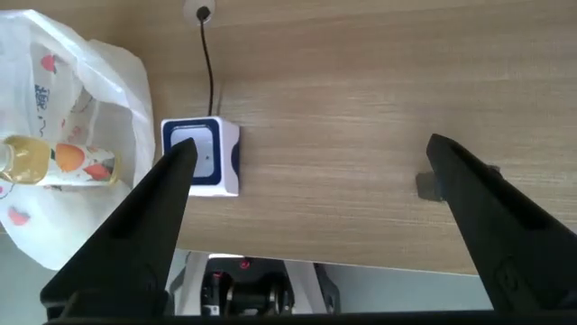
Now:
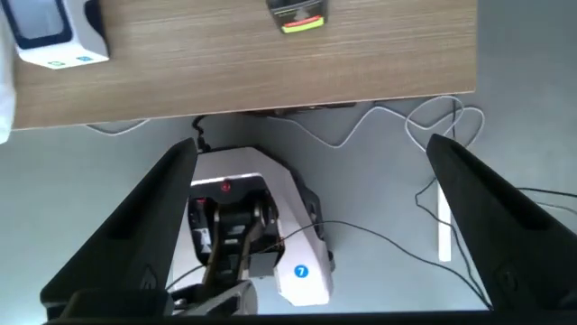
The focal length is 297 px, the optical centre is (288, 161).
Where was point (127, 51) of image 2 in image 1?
[257, 190]
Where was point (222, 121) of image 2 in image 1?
hidden
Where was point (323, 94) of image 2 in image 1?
[461, 265]
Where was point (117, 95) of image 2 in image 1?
[239, 231]
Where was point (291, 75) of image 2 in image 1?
[427, 240]
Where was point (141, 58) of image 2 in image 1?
[271, 199]
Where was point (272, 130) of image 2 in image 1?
hidden
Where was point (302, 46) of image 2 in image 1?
[441, 213]
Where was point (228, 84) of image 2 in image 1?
[357, 239]
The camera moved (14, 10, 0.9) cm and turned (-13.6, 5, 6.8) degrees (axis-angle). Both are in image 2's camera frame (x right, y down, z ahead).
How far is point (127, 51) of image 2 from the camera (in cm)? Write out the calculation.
Same point in image 1: (257, 190)
Lens distortion: small
With the camera's turn undone = (257, 190) rotated by (13.6, -5, -6.8) degrees = (230, 124)
Parallax in x = 230 − 127 = 103 px
Pixels from centre = 230 − 288 = -58 px
Depth = (focal length × move right − pixels from centre × move ahead) / parallax = (297 × 14 − (-58) × 0.9) / 103 = (4158 − (-52.2)) / 103 = 4210.2 / 103 = 40.9 cm
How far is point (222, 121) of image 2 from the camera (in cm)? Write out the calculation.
Same point in image 1: hidden, so can't triangulate
Estimated depth ≈ 115.2 cm
